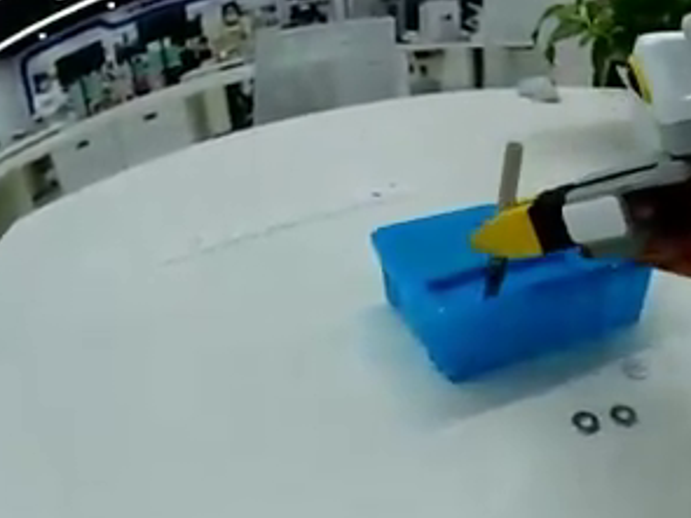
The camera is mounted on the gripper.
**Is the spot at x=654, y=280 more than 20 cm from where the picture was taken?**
Yes.

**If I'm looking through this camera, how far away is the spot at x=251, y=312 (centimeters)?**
Approx. 38.7 cm.

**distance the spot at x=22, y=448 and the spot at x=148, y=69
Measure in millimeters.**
Approx. 4205 mm.

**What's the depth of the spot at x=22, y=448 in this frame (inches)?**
Approx. 11.9 in.

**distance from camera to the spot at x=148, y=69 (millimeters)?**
Approx. 3808 mm.

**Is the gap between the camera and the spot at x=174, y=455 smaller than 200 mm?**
No.

